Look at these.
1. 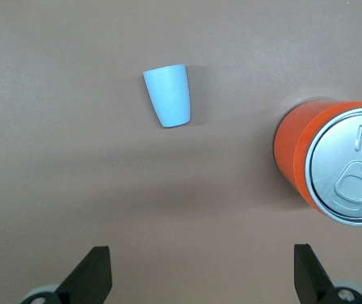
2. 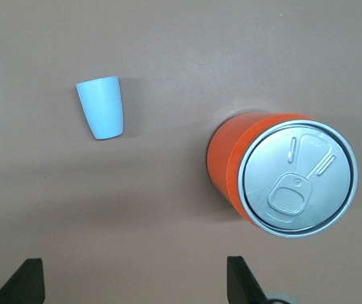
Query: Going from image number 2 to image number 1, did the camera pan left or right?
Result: left
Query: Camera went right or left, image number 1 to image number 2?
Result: right
